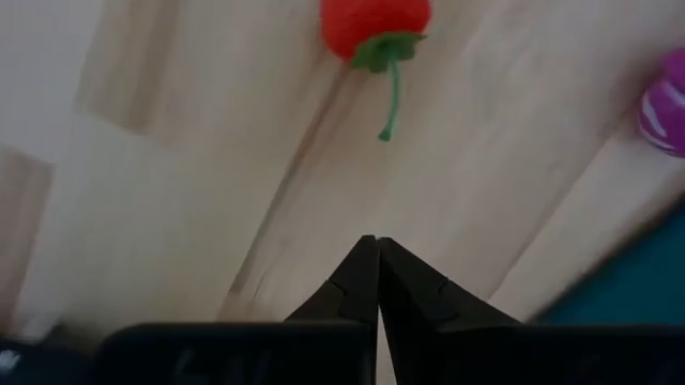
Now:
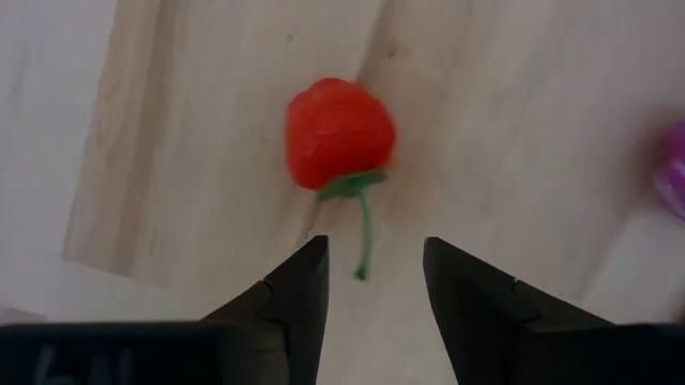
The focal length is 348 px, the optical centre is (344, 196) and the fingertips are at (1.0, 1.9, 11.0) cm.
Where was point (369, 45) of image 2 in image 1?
out of view
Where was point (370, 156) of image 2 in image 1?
[410, 22]
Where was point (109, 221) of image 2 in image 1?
[127, 75]
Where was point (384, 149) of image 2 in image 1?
[422, 20]
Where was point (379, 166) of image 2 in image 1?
[417, 31]
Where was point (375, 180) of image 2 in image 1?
[403, 54]
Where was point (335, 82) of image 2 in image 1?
out of view
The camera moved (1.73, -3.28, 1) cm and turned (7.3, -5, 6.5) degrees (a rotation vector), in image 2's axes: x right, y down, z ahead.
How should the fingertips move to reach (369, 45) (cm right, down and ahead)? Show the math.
Same point in image 1: out of view, so can't triangulate
Depth by eye ≈ 13.8 cm
Right of the camera = (x - centre x) × depth / focal length = (369 - 344) × 13.8 / 348 = 1.0 cm
Down from the camera = (y - centre y) × depth / focal length = (45 - 196) × 13.8 / 348 = -6.0 cm
From the fingertips = (right, down, depth) - fingertips = (1.0, -6.0, 13.8) - (1.0, 1.9, 11.0) = (0.0, -7.9, 2.8) cm
If I closed now, would that point be between the fingertips? no
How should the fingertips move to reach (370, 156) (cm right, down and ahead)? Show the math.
Same point in image 1: (410, 22)
Lens distortion: small
Without the rotation = (410, 22) rotated by (-7.3, 5, -6.5) degrees = (420, 64)
Parallax in y = 64 - 156 = -92 px
Pixels from centre = 64 - 196 = -132 px
Depth = (focal length × move down - pixels from centre × move ahead) / parallax = (348 × (-3.28) - (-132) × 1) / (-92) = (-1141.44 - (-132)) / (-92) = -1009.44 / (-92) = 11.0 cm
Right of the camera = (x - centre x) × depth / focal length = (370 - 344) × 11.0 / 348 = 0.8 cm
Down from the camera = (y - centre y) × depth / focal length = (156 - 196) × 11.0 / 348 = -1.3 cm
From the fingertips = (right, down, depth) - fingertips = (0.8, -1.3, 11.0) - (1.0, 1.9, 11.0) = (-0.2, -3.2, 0.0) cm
If I closed now, would that point be between the fingertips? no
